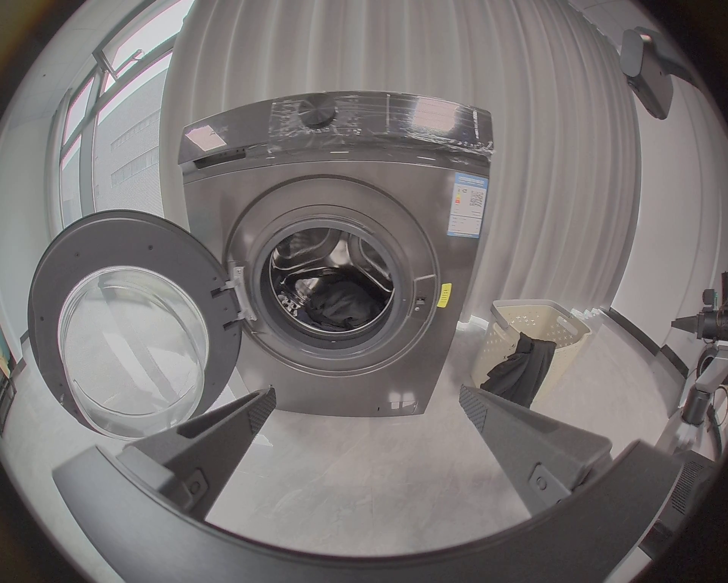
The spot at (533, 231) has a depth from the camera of 33.0 inches.
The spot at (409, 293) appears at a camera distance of 15.3 inches.
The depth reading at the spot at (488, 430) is 2.6 inches.
